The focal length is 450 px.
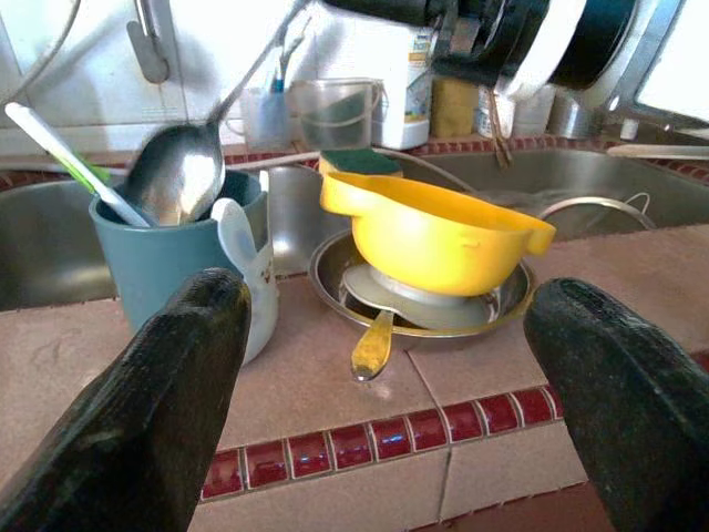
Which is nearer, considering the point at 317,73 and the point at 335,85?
the point at 335,85

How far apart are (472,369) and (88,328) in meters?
0.24

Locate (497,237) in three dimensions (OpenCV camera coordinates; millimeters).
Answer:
(77, -14, 238)

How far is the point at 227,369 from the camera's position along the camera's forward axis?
0.09 m

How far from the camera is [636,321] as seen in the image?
77 millimetres

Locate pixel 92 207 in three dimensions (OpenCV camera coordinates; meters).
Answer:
(-0.125, -0.027, 0.212)

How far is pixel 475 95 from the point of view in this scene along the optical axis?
0.71 m

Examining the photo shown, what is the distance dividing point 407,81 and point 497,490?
51.0 centimetres

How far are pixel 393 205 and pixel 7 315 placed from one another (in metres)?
0.26

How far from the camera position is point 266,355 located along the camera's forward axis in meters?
0.26

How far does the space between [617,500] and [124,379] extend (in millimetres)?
77

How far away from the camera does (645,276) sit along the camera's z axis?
34.6 centimetres

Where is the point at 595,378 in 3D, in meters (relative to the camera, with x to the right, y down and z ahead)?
(0.041, 0.019, 0.075)

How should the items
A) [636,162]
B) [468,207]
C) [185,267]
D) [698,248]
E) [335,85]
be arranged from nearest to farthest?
[185,267] < [468,207] < [698,248] < [335,85] < [636,162]

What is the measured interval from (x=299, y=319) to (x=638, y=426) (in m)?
0.24

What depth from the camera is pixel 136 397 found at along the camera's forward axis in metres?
0.06

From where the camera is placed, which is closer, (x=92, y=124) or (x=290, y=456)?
(x=290, y=456)

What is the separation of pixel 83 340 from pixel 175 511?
9.61 inches

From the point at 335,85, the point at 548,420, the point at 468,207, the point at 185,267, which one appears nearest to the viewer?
the point at 185,267

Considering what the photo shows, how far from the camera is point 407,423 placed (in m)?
0.22

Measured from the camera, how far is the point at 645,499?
0.06 metres

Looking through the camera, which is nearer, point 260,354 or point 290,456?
point 290,456

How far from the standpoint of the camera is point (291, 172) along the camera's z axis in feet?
1.98
